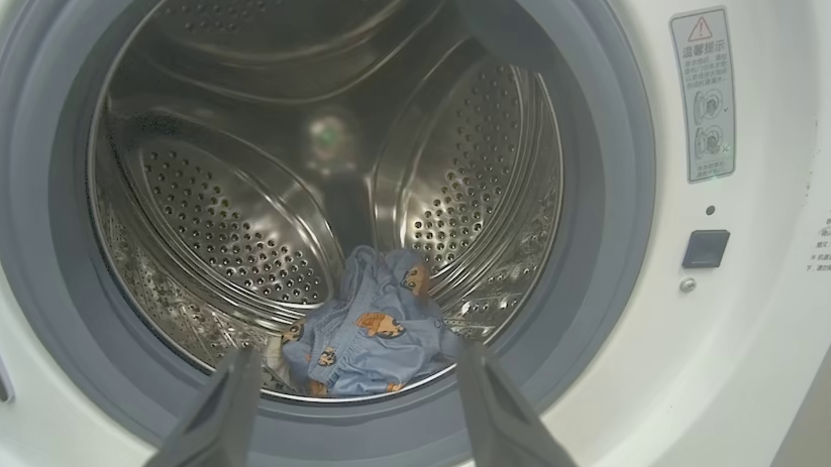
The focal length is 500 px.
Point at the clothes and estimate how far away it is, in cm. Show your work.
Position in the image: (367, 337)
Opposite edges: (281, 358), (428, 297)
Size in the image = √((428 - 281)² + (358 - 297)²) = 159 px
Actual size ≈ 14.8 cm
Distance = focal length · actual size / size in the image = 500 · 14.8 / 159 = 46.5 cm
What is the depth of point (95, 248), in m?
0.285
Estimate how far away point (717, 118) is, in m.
0.234
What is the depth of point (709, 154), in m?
0.243
